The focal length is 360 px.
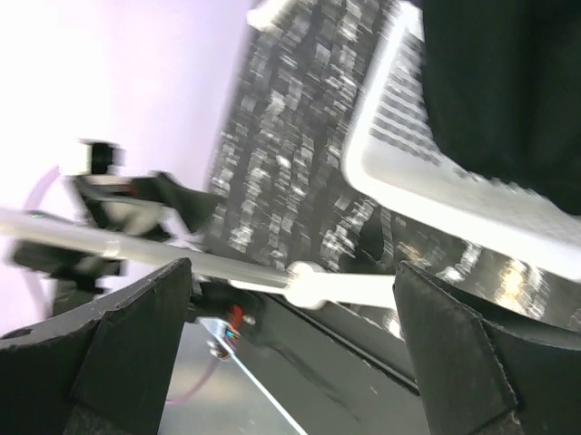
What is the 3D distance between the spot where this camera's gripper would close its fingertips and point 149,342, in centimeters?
6.2

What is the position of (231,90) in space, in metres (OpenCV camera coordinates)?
(-0.157, -0.326, 0.880)

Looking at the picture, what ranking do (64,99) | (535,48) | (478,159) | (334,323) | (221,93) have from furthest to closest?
(221,93)
(64,99)
(334,323)
(478,159)
(535,48)

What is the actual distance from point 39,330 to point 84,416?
21mm

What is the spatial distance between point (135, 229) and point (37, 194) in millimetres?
500

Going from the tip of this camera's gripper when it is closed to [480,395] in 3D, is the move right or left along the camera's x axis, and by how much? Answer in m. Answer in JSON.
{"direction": "right", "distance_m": 0.044}

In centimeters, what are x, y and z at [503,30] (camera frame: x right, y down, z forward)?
(12.2, -11.2, 20.5)

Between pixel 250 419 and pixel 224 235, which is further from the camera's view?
pixel 224 235

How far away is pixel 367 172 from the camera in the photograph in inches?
12.11

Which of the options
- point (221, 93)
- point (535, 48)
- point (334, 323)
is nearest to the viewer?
point (535, 48)

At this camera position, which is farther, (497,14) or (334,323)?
(334,323)

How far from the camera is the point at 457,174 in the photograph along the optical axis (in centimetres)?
33.8

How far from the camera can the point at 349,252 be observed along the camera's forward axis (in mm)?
447

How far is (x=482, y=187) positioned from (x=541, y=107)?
11.0 cm

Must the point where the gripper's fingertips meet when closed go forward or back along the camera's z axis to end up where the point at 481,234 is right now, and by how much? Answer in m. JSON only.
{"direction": "forward", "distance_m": 0.067}

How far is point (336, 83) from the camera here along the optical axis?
541 millimetres

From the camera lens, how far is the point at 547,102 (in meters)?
0.209

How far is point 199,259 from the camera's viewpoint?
390mm

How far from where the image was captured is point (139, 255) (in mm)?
354

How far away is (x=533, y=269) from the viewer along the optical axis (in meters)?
0.282

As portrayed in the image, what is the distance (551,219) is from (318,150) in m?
0.339

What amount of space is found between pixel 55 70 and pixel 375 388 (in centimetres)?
80.1

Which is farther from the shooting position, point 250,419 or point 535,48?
point 250,419

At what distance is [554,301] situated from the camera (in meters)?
0.266

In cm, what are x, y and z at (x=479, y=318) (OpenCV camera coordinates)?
(4.4, 2.3, 8.4)

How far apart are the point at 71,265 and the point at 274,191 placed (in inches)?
12.62

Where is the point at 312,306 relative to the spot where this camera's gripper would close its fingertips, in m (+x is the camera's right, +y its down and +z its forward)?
(0.027, 0.096, 0.330)
